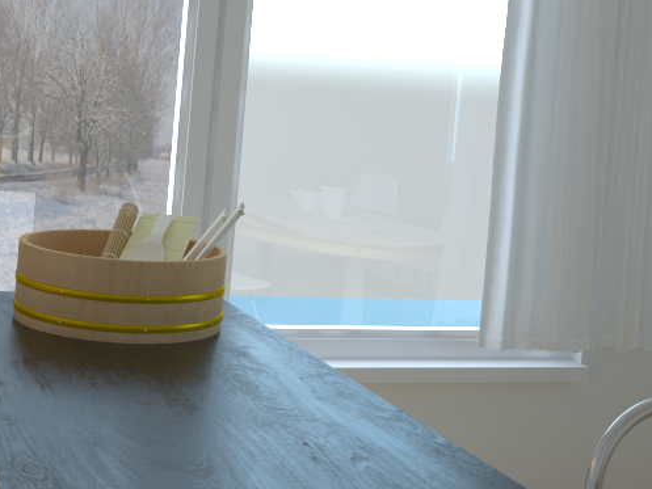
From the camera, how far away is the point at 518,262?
388 centimetres

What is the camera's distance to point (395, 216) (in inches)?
152

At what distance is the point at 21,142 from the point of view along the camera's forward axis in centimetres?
332

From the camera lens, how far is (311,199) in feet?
12.2

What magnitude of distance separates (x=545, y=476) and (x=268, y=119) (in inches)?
61.3

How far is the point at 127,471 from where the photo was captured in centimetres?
132

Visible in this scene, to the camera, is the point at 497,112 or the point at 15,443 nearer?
the point at 15,443

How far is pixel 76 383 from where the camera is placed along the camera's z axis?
1657mm

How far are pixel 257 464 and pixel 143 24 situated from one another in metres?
2.27

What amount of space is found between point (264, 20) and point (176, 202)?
63 cm

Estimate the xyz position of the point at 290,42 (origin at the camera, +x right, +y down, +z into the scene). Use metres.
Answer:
(-0.11, -0.63, 3.61)

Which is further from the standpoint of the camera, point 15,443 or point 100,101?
point 100,101

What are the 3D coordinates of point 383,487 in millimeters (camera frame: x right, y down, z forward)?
(63, 271, 1368)

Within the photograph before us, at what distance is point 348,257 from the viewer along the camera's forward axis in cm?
381

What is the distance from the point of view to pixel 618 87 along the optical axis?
154 inches

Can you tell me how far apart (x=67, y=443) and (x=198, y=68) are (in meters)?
2.22

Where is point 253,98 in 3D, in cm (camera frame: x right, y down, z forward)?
(-22, -45, 359)

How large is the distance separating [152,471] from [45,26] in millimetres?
2246

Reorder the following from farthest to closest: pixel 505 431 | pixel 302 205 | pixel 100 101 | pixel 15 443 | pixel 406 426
pixel 505 431 → pixel 302 205 → pixel 100 101 → pixel 406 426 → pixel 15 443

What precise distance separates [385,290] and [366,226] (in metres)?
0.23

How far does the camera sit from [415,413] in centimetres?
388

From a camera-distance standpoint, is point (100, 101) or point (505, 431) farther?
point (505, 431)

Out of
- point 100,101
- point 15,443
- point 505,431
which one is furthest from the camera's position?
point 505,431
